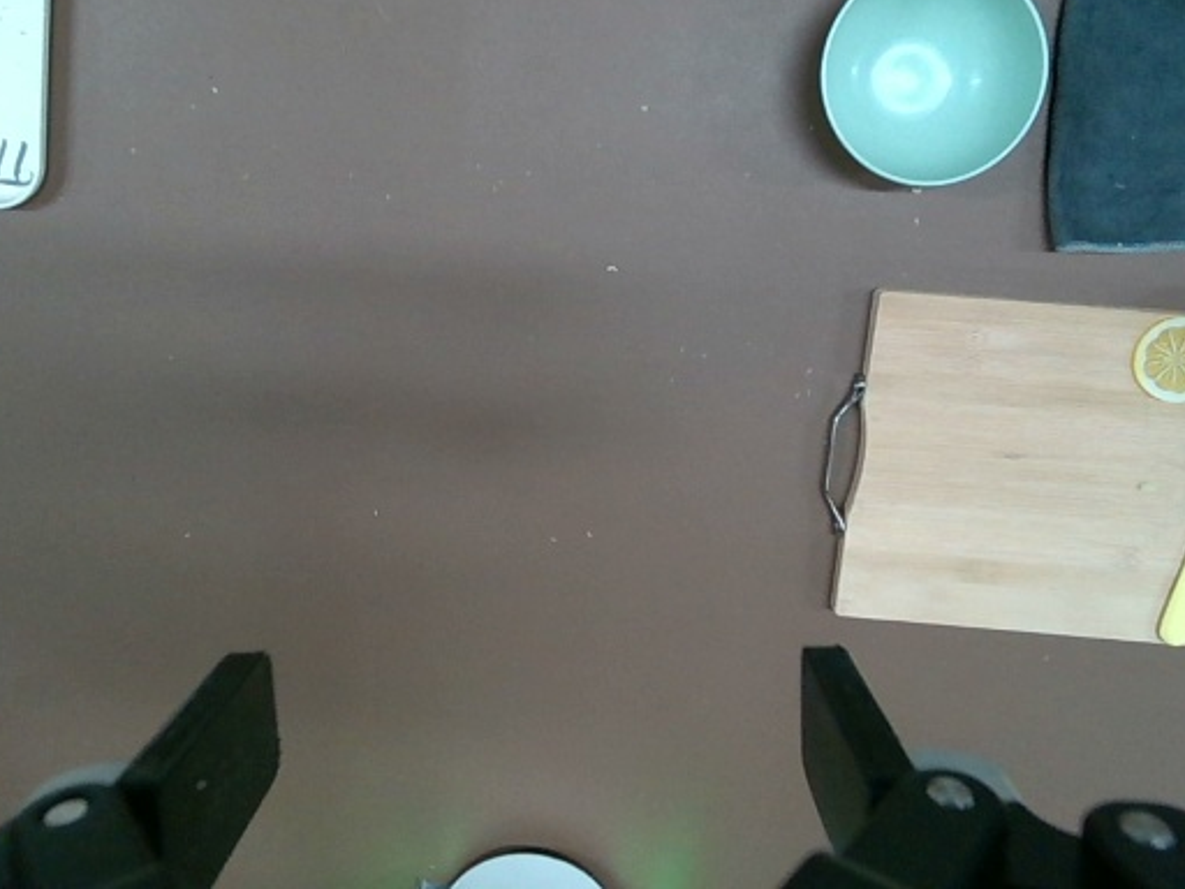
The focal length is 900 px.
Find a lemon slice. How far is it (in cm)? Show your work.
Pixel: (1179, 355)
Opposite edges: (1178, 318), (1178, 401)
Span in the image = 401 - 318 = 83 px
True span: about 5.6 cm
Depth = focal length * true span / span in the image = 900 * 5.6 / 83 = 60.7 cm
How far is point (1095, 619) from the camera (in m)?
0.629
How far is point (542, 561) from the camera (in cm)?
65.3
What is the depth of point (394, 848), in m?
0.706
